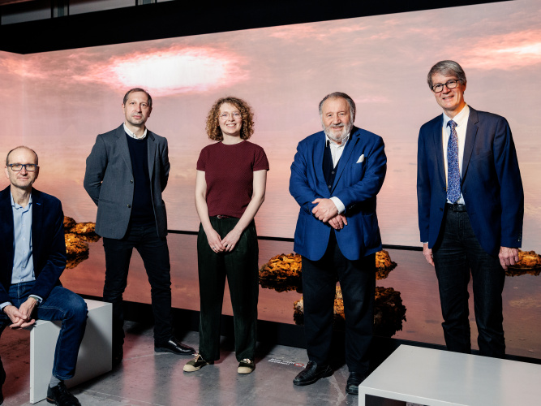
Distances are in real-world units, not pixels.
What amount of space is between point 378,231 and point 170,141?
5.27 metres

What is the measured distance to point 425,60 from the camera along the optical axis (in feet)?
20.9

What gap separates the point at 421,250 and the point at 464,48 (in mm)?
2368

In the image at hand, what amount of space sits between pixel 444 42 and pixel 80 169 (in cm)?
533

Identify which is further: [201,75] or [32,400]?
[201,75]

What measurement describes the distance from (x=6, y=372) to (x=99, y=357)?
52 centimetres

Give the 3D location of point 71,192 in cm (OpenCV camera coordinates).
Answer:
(-298, -15, 849)

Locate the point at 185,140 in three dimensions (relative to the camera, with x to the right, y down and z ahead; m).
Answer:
(-1.14, -0.84, 7.64)

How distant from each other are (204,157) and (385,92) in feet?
13.1

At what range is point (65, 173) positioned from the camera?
8503mm

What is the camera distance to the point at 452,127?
2687 mm

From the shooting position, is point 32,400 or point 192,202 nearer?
point 32,400

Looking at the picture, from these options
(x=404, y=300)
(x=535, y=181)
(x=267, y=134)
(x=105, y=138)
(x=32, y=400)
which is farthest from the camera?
(x=267, y=134)

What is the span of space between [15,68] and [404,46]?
5463mm

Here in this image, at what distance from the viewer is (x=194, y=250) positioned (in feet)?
22.4

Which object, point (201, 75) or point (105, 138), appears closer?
point (105, 138)

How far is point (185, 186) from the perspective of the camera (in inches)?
303

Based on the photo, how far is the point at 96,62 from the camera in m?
7.94

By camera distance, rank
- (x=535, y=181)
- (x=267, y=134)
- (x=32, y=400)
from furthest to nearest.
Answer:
(x=267, y=134) → (x=535, y=181) → (x=32, y=400)

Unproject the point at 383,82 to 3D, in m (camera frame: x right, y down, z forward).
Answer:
(1.30, -1.39, 6.62)

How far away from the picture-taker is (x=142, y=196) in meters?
3.26

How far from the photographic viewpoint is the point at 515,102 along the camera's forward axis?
20.0 feet

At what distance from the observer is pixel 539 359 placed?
3078 millimetres
